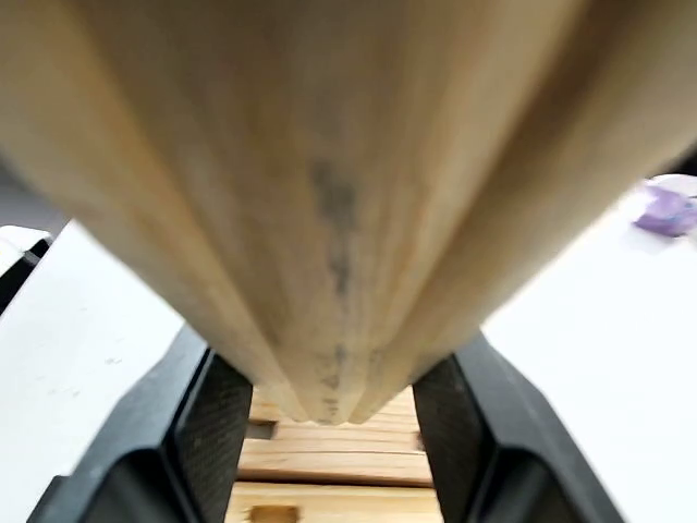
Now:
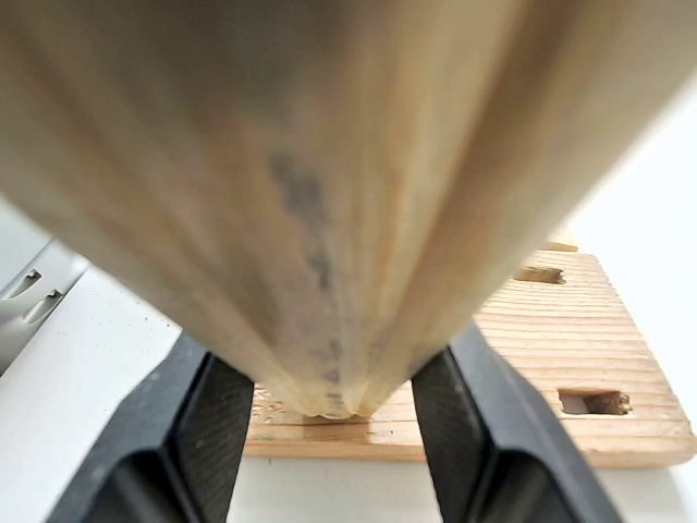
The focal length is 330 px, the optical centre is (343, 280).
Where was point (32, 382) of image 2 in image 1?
out of view
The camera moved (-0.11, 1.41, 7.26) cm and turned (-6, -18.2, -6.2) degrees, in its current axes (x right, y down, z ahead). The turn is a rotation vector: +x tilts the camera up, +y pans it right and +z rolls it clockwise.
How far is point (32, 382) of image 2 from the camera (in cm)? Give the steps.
Same point in image 1: out of view, so can't triangulate
Depth ≈ 18.5 cm
